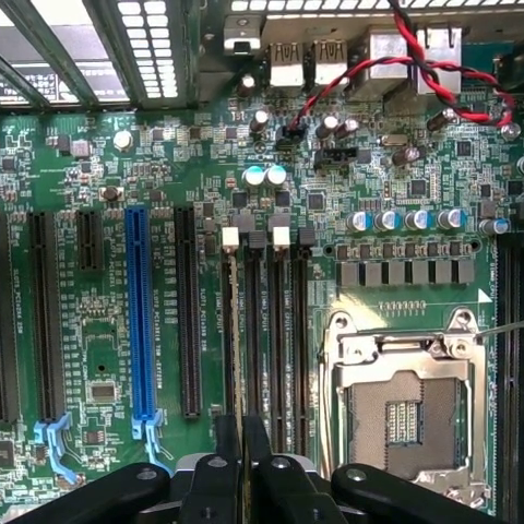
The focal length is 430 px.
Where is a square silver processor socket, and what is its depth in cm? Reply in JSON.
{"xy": [405, 408], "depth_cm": 19.3}
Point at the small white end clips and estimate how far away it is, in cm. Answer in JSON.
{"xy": [231, 235], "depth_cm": 17.1}
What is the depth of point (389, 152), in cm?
18.9
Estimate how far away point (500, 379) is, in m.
0.195
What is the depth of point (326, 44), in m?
0.167
